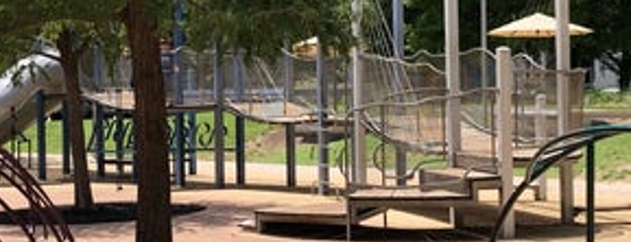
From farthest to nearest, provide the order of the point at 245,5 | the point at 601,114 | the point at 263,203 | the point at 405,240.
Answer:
the point at 601,114
the point at 263,203
the point at 405,240
the point at 245,5

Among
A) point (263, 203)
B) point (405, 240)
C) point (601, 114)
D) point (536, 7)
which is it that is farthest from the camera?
point (536, 7)

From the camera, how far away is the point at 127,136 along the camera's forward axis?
29769 mm

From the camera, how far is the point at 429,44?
4013 cm

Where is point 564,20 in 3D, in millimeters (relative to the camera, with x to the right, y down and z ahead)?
(3018, -1218, 16080)

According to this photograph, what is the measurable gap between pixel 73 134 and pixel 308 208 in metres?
4.03

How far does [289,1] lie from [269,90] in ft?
43.2

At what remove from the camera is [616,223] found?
15.9 m

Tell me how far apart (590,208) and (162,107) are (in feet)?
10.8

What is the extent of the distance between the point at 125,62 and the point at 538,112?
27.3 feet

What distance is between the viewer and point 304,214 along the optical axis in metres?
14.6

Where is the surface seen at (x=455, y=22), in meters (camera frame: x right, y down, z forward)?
(1.69, -1.19, 16.08)

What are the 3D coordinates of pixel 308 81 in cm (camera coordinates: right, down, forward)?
(-10, -61, 2049)

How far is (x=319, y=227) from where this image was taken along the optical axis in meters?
15.1

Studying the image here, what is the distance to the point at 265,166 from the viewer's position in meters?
27.6

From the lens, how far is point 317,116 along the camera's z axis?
1947 centimetres

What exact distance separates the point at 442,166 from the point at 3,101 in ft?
35.3

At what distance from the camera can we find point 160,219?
9269 mm

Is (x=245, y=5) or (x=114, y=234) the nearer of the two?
(x=245, y=5)

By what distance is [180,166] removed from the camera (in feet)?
72.1

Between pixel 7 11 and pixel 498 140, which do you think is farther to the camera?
pixel 498 140

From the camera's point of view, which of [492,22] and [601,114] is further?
[492,22]

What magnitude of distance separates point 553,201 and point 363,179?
2839 millimetres
